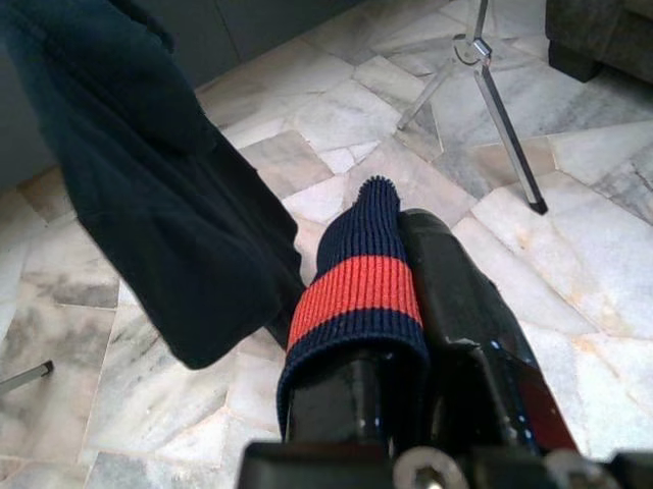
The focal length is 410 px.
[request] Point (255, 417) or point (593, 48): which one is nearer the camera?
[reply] Point (255, 417).
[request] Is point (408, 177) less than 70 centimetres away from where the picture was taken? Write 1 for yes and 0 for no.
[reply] 0
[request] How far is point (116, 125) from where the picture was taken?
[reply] That's 30.9 centimetres.
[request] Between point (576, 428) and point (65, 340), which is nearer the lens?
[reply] Point (576, 428), by the look of it.
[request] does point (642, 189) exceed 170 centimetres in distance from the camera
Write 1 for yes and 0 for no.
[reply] 0
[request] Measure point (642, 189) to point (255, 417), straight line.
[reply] About 93.7 centimetres apart.
